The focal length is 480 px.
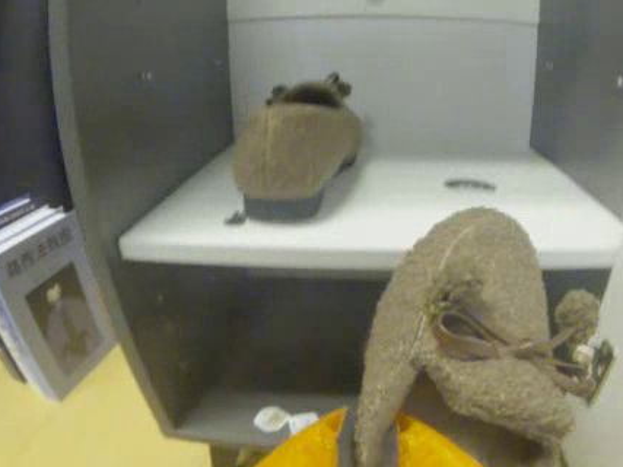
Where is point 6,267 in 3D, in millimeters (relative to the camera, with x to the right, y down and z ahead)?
(-351, 45, 466)

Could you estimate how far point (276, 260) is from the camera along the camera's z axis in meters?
0.28

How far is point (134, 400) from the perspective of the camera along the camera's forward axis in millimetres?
562

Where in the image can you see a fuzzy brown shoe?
[473,342]

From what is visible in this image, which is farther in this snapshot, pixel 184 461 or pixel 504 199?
pixel 184 461

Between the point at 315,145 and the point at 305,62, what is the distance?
23.1 centimetres

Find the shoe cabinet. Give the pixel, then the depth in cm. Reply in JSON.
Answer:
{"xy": [133, 37], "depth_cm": 29.1}

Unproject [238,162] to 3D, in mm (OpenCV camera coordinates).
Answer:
(-46, -50, 293)

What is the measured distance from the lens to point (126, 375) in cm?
60.5

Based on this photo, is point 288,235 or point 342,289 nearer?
point 288,235

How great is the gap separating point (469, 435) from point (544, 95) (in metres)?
0.41

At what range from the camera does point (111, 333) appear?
0.66 meters

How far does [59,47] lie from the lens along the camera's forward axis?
22.5 centimetres

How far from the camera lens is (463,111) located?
0.47 m

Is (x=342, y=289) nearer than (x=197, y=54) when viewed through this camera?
No

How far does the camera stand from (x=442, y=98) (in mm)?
467

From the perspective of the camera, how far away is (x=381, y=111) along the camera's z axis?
0.48m

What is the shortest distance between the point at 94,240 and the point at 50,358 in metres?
0.37

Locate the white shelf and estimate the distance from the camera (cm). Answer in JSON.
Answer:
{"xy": [568, 222], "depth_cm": 28.8}

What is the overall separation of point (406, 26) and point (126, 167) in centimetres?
31.7
